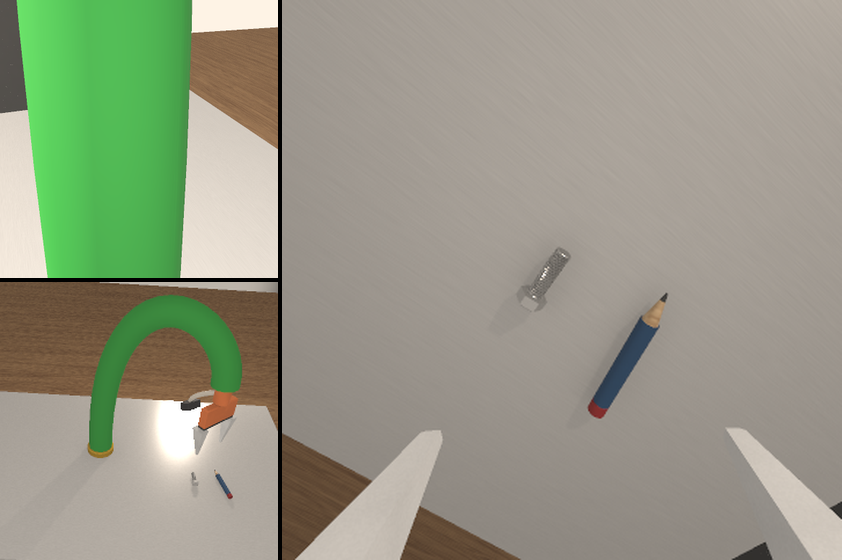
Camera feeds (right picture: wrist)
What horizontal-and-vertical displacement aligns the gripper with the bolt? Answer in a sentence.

Getting the TCP in line with the bolt takes 0.024 m to the left and 0.009 m up.

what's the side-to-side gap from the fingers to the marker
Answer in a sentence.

The lateral shift required before the jaws line up with the marker is 0.036 m to the right.

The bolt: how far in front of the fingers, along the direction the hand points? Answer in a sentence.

Counting only the direction the gripper points, the bolt is ahead of the jaw tips by 0.119 m.

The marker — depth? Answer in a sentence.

The distance from the camera to the marker is 0.242 m.

